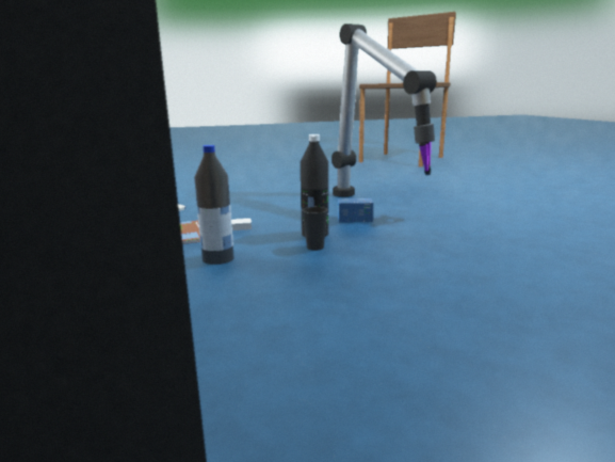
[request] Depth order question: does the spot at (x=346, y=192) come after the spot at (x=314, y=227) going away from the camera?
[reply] yes
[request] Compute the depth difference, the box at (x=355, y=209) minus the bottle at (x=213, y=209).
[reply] 0.39 m
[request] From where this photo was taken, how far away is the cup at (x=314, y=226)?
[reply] 1.26 m
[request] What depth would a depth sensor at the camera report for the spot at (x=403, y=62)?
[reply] 1.51 m
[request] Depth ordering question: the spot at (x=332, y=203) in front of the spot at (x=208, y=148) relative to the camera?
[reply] no
